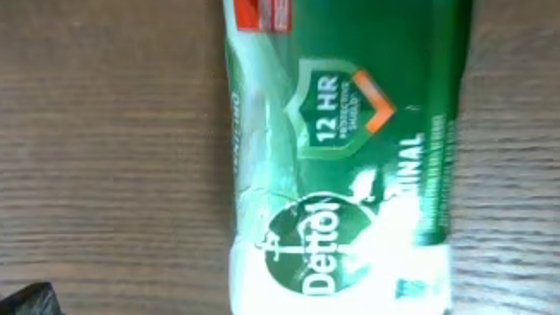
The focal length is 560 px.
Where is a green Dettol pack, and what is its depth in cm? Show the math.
Position in the image: (346, 28)
Endpoints: (234, 144), (454, 144)
Size in pixels = 454 - 234 = 220 px
Real size ~ 4.9 cm
Depth = focal length * real size / size in pixels = 560 * 4.9 / 220 = 12.5 cm
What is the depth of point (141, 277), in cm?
16.6
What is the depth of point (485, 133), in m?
0.153
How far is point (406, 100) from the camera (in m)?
0.118
